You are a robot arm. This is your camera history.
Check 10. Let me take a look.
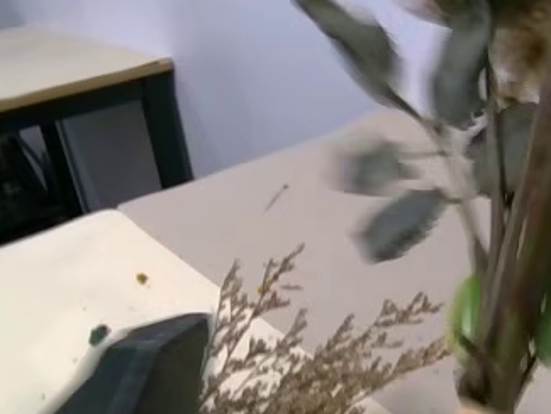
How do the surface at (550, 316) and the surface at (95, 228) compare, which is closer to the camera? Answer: surface at (550, 316)
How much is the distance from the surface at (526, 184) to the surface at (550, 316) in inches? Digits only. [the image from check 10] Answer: 1.1
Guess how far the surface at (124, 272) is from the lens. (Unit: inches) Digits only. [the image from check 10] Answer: 23.8
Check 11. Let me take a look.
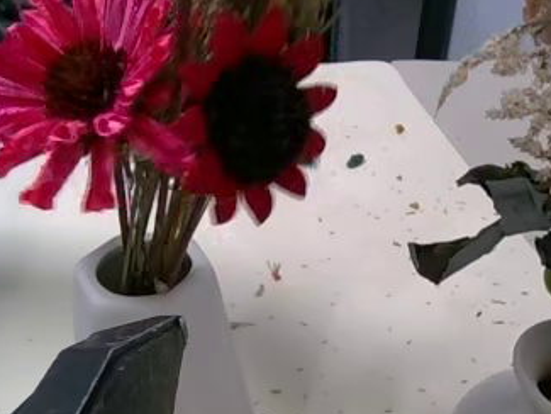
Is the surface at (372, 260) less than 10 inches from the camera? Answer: No.
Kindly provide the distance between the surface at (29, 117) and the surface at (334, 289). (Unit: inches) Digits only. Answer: 12.3
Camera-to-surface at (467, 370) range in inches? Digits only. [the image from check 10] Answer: 5.5
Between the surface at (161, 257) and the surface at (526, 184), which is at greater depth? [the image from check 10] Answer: surface at (161, 257)
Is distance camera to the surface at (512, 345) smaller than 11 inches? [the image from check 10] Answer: Yes.
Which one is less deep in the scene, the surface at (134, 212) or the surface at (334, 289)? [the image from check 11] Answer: surface at (134, 212)
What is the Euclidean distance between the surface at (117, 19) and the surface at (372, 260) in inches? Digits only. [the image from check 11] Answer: 13.2
